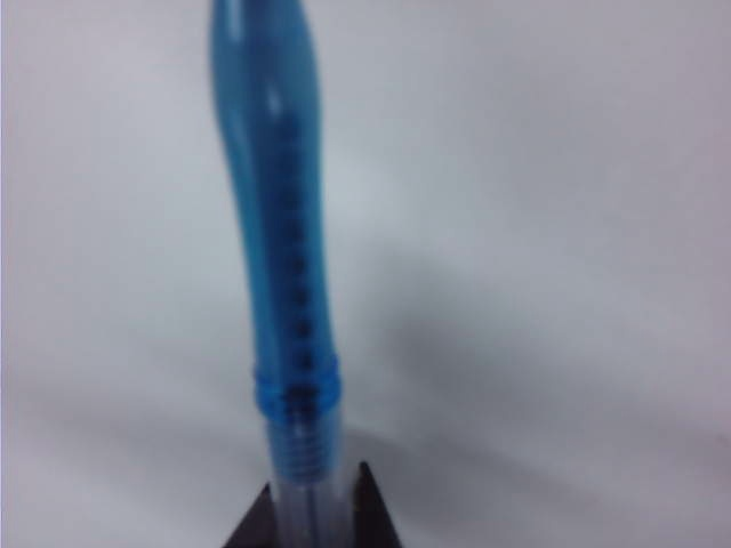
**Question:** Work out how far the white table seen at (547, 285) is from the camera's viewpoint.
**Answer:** 10.4 cm

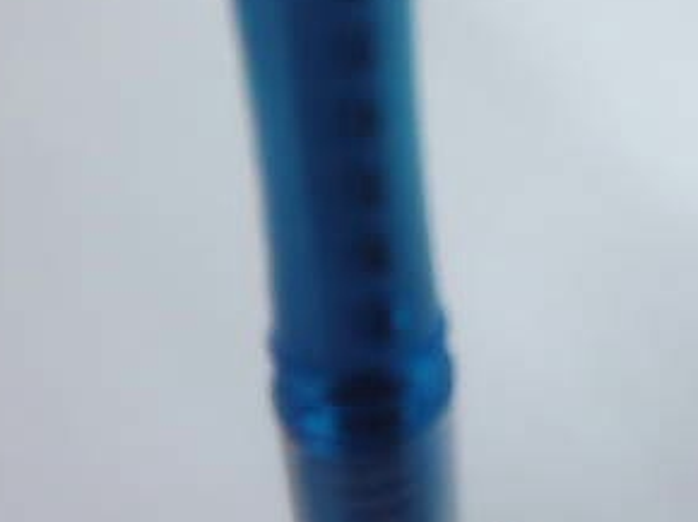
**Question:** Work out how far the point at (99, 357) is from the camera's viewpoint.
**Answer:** 38.0 cm

